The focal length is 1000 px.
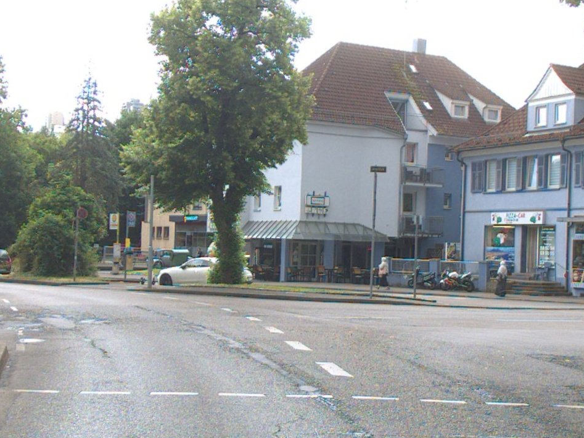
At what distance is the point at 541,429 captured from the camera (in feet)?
29.0

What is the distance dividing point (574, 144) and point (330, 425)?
41.6 m

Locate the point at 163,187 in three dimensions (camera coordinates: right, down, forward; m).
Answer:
(-5.01, -1.16, 38.97)

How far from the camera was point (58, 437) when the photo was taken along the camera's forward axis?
308 inches

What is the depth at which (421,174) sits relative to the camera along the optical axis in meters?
60.6

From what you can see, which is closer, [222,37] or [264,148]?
[222,37]

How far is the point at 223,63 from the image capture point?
33503 mm

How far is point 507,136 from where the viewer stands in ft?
172

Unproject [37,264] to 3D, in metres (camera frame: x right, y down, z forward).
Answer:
(-11.08, 1.88, 43.47)

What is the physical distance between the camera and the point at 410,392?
1082cm

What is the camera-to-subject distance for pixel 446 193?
6145cm

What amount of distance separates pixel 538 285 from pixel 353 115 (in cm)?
1616

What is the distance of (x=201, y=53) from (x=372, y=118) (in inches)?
1033

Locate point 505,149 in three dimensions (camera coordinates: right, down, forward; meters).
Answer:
(11.12, -3.44, 51.94)

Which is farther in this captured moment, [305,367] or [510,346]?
[510,346]

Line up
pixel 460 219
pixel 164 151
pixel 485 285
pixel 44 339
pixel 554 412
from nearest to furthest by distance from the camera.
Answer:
pixel 554 412 < pixel 44 339 < pixel 164 151 < pixel 485 285 < pixel 460 219

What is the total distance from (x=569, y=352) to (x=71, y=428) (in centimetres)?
1108

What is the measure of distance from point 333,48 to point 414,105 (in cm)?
653

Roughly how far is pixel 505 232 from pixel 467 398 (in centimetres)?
4688

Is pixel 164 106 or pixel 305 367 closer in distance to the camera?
pixel 305 367

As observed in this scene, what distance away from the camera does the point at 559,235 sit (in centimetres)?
4835

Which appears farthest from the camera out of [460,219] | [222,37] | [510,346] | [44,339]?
[460,219]

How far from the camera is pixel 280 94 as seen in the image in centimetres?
3370
